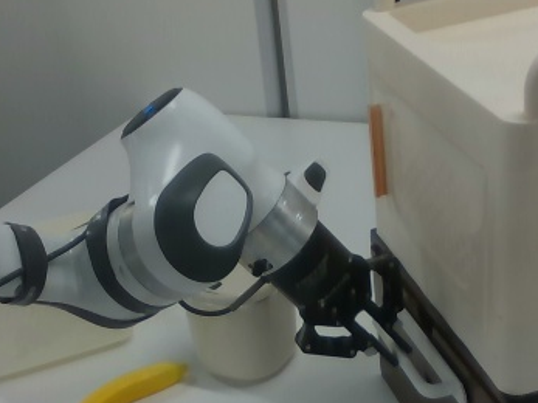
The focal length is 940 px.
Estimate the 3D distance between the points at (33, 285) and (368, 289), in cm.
32.4
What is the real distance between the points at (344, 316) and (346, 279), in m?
0.04
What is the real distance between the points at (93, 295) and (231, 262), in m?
0.12
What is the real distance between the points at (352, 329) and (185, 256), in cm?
24.1
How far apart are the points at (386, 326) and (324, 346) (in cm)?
6.5
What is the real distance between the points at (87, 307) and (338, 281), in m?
0.23
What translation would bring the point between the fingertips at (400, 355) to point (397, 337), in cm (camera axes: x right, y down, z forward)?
-0.7, -1.9, -2.2
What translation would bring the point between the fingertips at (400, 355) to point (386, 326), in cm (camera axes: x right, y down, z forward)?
-1.9, -3.0, -3.2
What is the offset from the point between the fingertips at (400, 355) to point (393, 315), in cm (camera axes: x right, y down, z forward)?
-1.2, -4.1, -2.9
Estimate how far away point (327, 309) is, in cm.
90.6
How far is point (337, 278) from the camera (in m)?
0.87
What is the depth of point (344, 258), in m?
0.88
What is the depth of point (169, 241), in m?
0.73
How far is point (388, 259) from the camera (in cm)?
90.7
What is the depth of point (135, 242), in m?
0.75
